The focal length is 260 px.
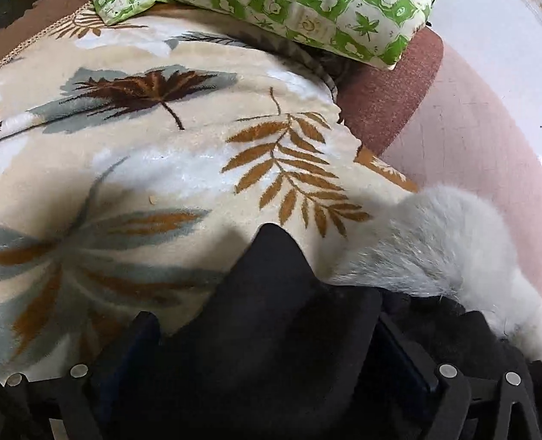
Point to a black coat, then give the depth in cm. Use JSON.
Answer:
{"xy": [286, 340], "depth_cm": 10.5}

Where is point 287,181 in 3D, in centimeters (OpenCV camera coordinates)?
(1.3, -2.9, 20.0)

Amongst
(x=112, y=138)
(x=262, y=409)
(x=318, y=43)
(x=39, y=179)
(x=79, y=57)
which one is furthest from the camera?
(x=318, y=43)

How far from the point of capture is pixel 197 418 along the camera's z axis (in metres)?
0.069

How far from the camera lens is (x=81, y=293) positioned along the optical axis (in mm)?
97

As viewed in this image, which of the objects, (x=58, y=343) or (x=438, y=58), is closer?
(x=58, y=343)

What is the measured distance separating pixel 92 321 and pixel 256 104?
204 mm

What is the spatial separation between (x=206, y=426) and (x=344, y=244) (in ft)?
0.519

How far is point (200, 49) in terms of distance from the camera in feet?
0.723

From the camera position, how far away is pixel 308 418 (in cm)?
7.2

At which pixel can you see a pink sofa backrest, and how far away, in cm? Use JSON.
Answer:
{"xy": [479, 160], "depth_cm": 29.1}

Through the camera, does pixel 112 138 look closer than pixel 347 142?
Yes

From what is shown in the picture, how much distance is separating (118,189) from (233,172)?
0.077 meters

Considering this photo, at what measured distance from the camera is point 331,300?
0.393ft

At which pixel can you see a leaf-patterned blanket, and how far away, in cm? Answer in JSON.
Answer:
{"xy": [114, 168], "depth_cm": 13.0}

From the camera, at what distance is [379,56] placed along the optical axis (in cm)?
20.4

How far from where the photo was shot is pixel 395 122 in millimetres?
307

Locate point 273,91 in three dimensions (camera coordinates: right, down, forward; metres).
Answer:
(0.003, -0.125, 0.236)

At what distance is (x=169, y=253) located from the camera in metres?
0.130

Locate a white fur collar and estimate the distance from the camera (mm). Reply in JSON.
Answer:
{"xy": [436, 249], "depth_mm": 118}

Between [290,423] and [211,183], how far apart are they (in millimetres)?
139
